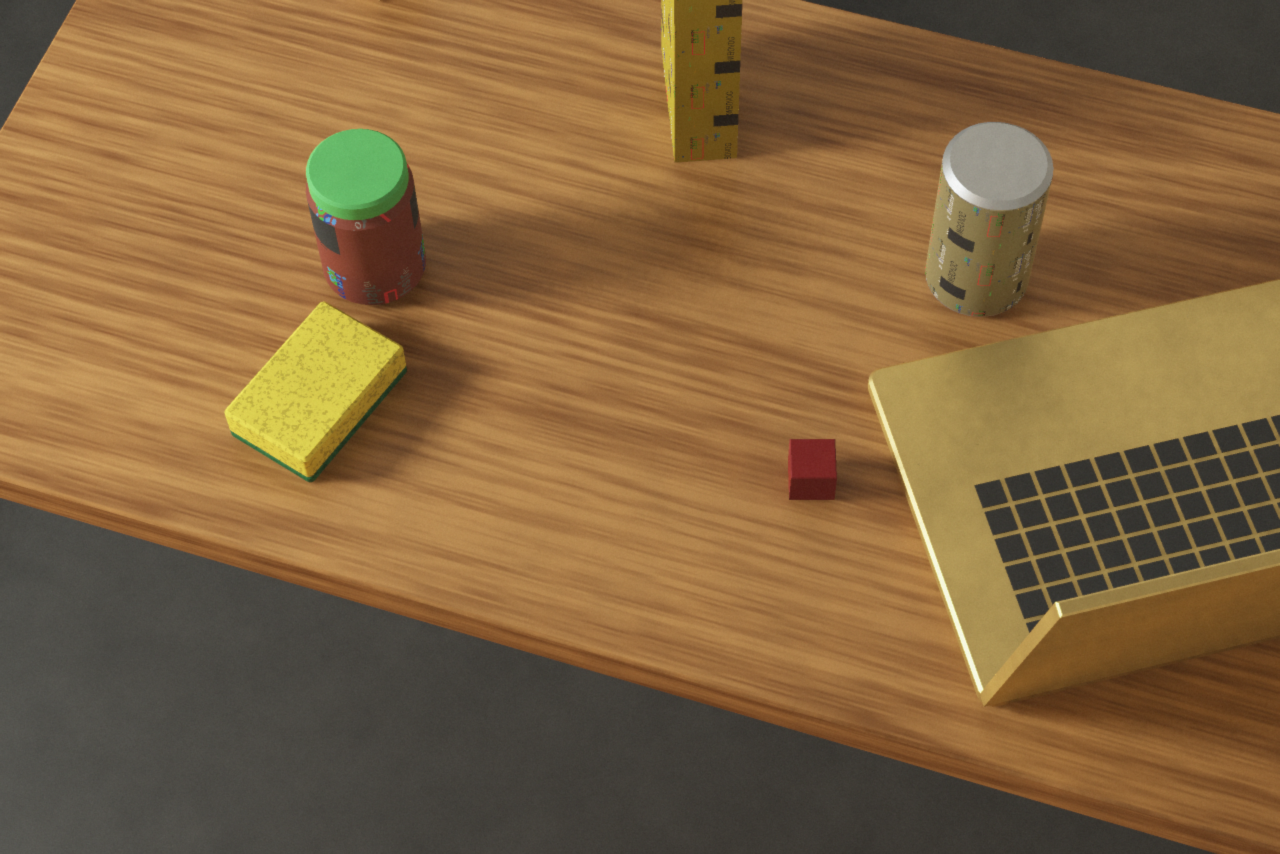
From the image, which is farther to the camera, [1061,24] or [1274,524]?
[1061,24]

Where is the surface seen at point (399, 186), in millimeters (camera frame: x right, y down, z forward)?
(-145, -145, 1423)

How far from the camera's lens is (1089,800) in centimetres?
133.4

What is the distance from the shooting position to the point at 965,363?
1463mm

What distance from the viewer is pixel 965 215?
140.8 cm

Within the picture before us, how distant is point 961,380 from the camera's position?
4.780 ft

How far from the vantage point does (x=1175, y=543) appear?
4.579ft

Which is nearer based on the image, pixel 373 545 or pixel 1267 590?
pixel 1267 590

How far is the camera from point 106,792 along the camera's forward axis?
6.857 ft

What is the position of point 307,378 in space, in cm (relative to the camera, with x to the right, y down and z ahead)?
(-20.4, -3.0, 144.5)

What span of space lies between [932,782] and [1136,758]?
75.5 cm

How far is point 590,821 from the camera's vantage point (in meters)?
2.070

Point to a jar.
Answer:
[365,216]

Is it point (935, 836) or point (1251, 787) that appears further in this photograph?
point (935, 836)

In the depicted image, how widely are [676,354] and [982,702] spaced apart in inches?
11.77

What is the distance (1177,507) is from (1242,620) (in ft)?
0.437

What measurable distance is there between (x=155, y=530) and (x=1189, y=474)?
0.627m

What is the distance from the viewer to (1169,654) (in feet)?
4.386

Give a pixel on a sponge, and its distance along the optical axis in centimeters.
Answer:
[316, 391], 144.0 centimeters
